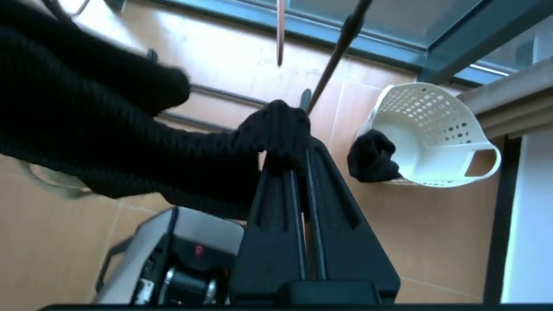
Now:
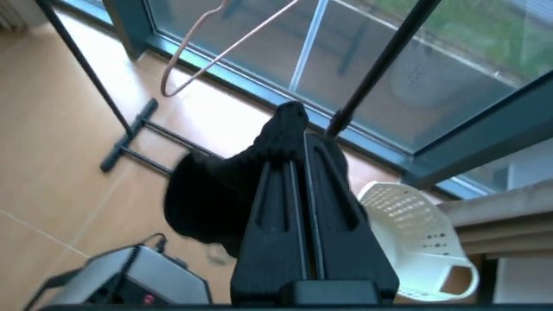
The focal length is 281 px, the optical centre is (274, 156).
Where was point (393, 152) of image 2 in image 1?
[406, 51]
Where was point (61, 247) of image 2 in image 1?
[116, 205]
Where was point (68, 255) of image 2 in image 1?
[125, 210]
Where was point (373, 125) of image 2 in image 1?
[382, 26]
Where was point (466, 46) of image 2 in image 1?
out of view
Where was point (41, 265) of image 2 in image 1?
[106, 222]
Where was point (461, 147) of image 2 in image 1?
[480, 29]
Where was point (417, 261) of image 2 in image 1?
[440, 154]
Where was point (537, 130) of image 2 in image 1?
out of view
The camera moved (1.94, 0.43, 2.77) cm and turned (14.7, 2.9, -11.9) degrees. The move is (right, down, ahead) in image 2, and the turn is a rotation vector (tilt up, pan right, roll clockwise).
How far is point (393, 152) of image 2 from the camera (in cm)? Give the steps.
Same point in image 1: (406, 51)
Lens distortion: small
With the camera's turn undone = (406, 51) rotated by (-14.7, -2.9, 11.9) degrees = (394, 154)
Disparity in y = 154 - 152 = 2 px, too small to triangulate
Depth by eye ≈ 140.7 cm
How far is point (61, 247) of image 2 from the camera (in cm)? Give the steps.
Same point in image 1: (116, 205)
Lens distortion: small
With the camera's turn undone = (116, 205) rotated by (-14.7, -2.9, 11.9) degrees = (70, 247)
Disparity in x = 70 - 61 = 9 px, too small to triangulate
Depth by eye ≈ 105.0 cm
